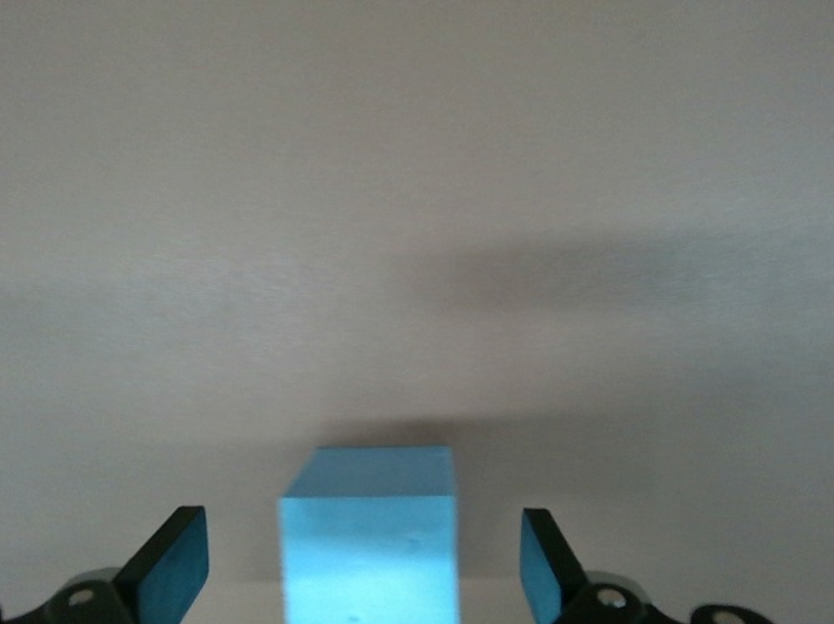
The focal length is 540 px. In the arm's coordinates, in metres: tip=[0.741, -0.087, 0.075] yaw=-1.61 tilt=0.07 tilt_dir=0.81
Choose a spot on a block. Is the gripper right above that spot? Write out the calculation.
Block: pixel (367, 513)
Spot straight below the gripper: (370, 513)
Error right in the picture: about -0.001 m
Error up in the picture: about 0.000 m
Picture right, in the arm's axes = (cos(yaw), sin(yaw)) = (cos(-1.61), sin(-1.61)) = (-0.039, -0.999)
Picture up, in the arm's axes = (-sin(yaw), cos(yaw)) = (0.999, -0.039)
Move = error right * picture right + error up * picture up = -0.001 * (-0.039, -0.999) + 0.000 * (0.999, -0.039) = (0.000, 0.001) m
Goal = tip + move = (0.741, -0.087) + (0.000, 0.001) = (0.741, -0.086) m
Distance to move = sqrt(0.000^2 + 0.001^2) = 0.001 m
Lined up (within 0.02 m)? 0.001 < 0.02, so yes
